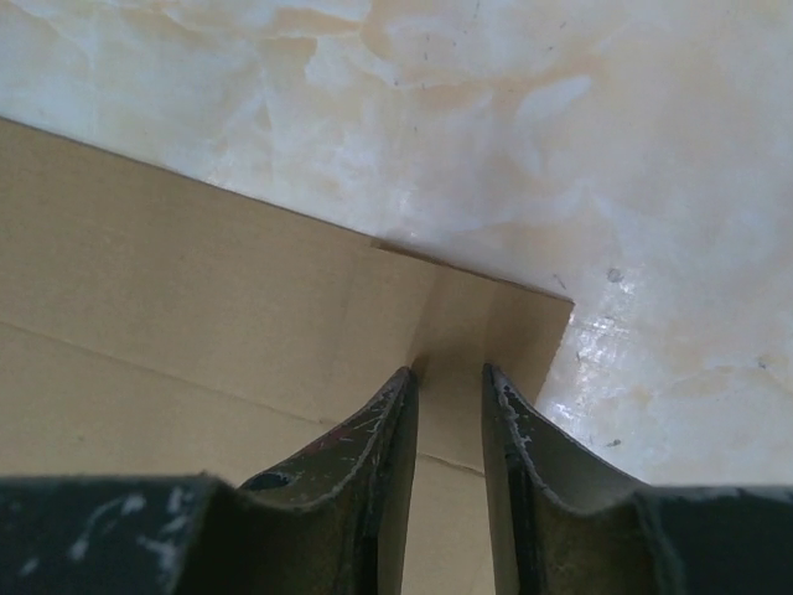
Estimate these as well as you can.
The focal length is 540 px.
* **the cardboard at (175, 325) side-to-side offset relative to the gripper:** left 3.1 inches
* **fingers to the cardboard forward along the gripper's pointing direction:** 0.6 inches
